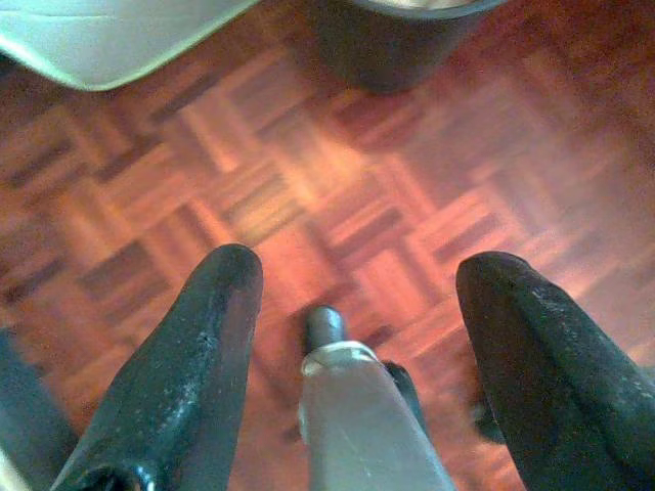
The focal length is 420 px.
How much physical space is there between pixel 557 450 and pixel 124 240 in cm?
72.3

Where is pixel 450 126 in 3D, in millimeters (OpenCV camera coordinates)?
(195, -196, 670)

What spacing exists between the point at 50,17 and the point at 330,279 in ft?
1.629

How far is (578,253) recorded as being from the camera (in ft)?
2.209

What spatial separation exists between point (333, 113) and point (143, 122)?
0.311m

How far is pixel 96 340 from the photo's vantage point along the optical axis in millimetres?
681

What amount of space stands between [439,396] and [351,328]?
7.09 inches

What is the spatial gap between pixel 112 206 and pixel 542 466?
29.03 inches

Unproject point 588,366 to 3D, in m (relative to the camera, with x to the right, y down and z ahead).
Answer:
(0.038, 0.017, 0.060)

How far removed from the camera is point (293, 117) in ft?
2.213

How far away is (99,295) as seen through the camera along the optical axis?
2.236 feet

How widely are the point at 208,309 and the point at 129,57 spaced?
2.225 feet

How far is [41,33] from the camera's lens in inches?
19.33

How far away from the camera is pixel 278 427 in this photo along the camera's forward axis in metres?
0.691

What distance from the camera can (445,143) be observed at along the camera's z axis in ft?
2.201

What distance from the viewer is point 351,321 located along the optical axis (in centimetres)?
67.4

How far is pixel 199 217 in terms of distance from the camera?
67.8 cm

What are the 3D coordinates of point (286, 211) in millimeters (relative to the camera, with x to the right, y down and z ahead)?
(-72, -58, 676)
